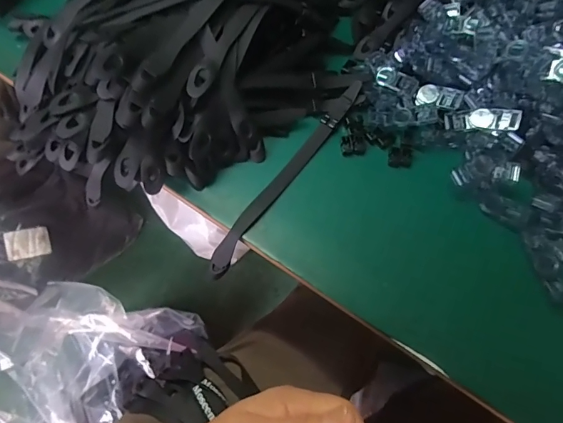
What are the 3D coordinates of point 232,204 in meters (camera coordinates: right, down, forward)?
(-0.041, -0.006, 0.338)

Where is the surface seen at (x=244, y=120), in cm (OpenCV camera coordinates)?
(-3.1, -7.5, 33.5)

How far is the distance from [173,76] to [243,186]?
0.10 meters

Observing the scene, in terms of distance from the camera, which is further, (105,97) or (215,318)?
(215,318)

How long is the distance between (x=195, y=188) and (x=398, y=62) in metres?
0.23

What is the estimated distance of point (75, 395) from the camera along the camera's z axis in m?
0.82

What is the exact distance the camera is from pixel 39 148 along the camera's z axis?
13.35 inches

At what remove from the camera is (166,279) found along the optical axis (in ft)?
3.43

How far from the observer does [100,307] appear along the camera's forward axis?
2.620 feet

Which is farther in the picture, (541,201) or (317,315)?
(317,315)

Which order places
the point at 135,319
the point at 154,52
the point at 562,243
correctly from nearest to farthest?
the point at 154,52
the point at 562,243
the point at 135,319

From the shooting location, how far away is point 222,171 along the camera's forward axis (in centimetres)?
35.0

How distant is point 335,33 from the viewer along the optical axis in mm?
423

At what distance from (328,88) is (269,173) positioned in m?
0.10

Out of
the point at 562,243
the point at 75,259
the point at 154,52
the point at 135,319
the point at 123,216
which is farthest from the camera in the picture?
the point at 123,216

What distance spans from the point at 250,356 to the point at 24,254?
0.67m

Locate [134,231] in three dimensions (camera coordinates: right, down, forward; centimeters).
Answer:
(-39.2, 5.2, 108.2)

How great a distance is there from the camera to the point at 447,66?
38.1 centimetres

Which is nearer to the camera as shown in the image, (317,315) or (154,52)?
(154,52)

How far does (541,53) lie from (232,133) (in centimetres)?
26.9

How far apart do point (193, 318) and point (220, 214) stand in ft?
2.08

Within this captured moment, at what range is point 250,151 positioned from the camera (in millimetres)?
351

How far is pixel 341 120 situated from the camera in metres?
0.37
